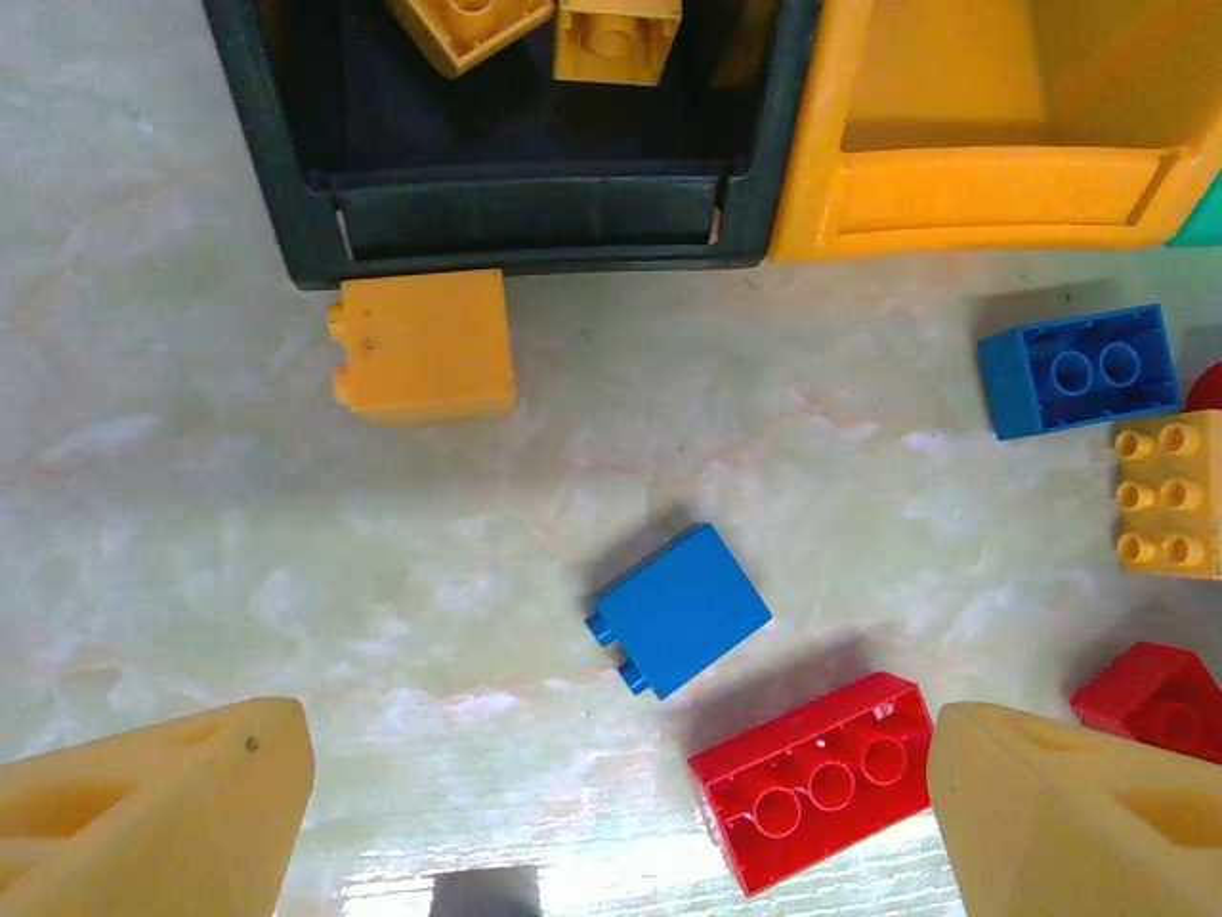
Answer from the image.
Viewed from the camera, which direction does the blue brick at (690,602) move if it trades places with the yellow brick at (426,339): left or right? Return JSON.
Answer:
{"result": "left"}
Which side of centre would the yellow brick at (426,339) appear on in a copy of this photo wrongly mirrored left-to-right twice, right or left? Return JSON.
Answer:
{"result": "left"}
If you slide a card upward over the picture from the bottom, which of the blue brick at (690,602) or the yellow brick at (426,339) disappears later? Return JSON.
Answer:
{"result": "the yellow brick"}
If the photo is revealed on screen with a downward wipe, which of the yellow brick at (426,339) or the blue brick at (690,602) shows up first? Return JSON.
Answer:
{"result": "the yellow brick"}
